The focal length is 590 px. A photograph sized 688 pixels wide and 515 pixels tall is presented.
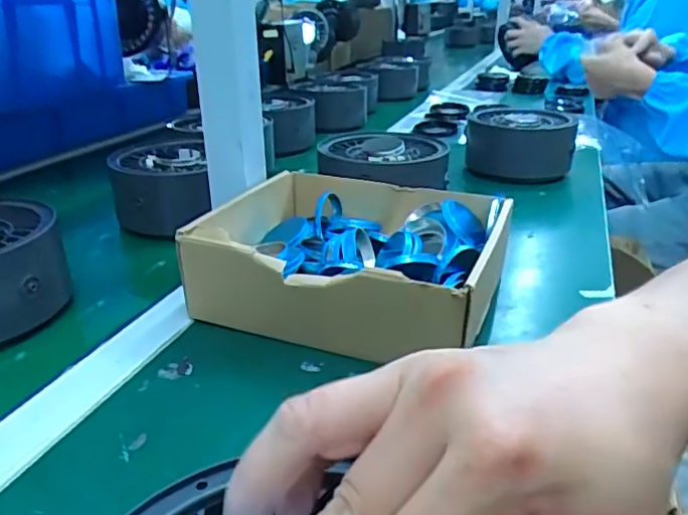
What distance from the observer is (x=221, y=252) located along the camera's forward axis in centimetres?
39.9

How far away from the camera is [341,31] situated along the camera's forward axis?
6.011ft

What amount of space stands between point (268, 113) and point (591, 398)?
74.2 centimetres

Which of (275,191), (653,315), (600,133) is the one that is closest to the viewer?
(653,315)

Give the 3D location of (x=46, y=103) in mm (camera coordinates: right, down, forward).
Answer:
(-413, -214, 819)

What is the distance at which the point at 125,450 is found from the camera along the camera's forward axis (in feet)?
1.05

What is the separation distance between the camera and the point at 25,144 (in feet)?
2.67

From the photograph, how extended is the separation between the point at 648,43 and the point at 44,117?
1.10 meters

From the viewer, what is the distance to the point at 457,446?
0.15 m

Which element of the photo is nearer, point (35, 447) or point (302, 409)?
point (302, 409)

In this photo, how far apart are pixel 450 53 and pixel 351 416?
91.94 inches

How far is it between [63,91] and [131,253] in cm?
39.8

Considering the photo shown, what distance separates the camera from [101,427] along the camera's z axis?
13.16 inches

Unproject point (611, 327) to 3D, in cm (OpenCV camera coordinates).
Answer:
(9.3, 2.4, 20.5)

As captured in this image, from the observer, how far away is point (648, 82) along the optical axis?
41.78 inches

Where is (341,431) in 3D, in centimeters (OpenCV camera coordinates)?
(-0.1, 5.0, 17.1)

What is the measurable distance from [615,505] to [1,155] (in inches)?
33.63

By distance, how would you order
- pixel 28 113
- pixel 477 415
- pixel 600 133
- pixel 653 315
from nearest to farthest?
pixel 477 415 → pixel 653 315 → pixel 28 113 → pixel 600 133

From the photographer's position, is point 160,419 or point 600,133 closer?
point 160,419

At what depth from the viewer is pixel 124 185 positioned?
58.2cm

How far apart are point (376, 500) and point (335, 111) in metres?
0.92

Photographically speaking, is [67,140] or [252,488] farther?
[67,140]

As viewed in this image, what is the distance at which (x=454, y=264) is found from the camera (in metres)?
0.41
